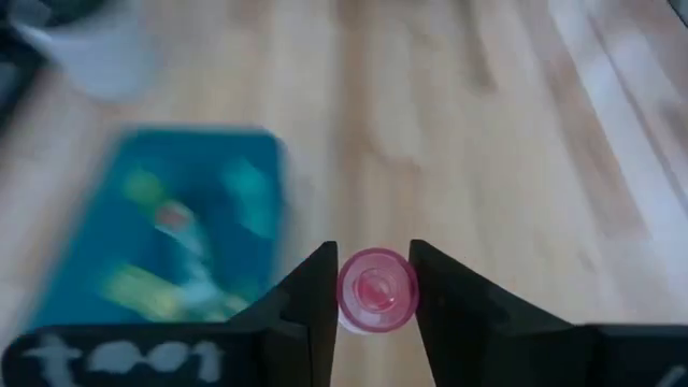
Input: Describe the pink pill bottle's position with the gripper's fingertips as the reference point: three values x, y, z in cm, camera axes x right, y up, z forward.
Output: (-0.2, -0.6, -1.8)
